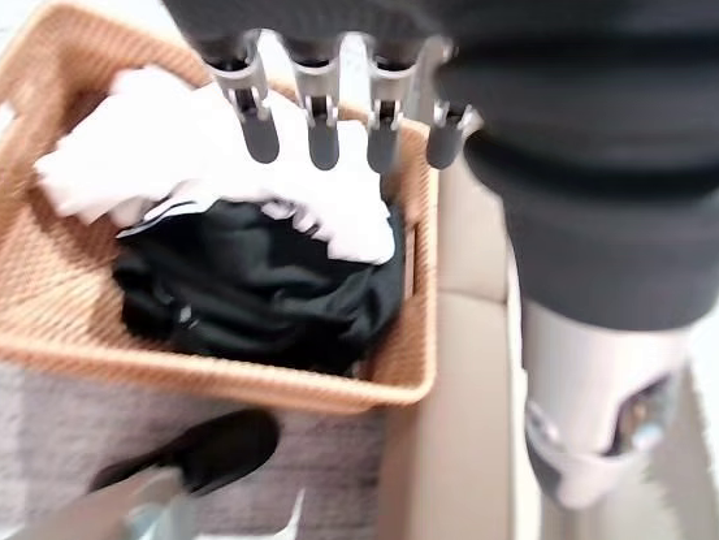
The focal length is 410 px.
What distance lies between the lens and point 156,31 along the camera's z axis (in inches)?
15.48

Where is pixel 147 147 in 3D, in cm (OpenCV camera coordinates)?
(-20.9, -12.0, 40.9)

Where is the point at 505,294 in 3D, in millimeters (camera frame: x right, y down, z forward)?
(164, 28, 449)

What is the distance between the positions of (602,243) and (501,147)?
24mm

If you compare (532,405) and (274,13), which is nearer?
(274,13)

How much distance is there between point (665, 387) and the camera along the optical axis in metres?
0.10

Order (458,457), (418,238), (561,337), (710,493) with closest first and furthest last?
(561,337) < (710,493) < (458,457) < (418,238)

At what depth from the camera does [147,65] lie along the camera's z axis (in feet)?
1.38

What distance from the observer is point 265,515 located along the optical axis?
52.6 centimetres

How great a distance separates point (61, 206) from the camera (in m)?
0.41

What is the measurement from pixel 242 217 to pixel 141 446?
1.074 feet

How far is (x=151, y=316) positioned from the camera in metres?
0.42

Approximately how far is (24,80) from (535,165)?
1.537 ft

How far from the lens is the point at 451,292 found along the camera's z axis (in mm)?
458

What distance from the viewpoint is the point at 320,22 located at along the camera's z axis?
3.06 inches

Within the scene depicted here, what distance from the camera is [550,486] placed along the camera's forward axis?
128 mm

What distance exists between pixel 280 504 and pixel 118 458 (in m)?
0.21

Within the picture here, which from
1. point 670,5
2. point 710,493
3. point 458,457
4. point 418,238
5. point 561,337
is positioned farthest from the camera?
point 418,238

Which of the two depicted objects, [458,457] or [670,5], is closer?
[670,5]

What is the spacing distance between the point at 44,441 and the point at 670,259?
61.8cm

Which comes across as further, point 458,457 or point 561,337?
point 458,457

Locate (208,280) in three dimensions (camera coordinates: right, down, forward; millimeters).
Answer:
(-148, 11, 400)

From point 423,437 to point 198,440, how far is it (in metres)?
0.29
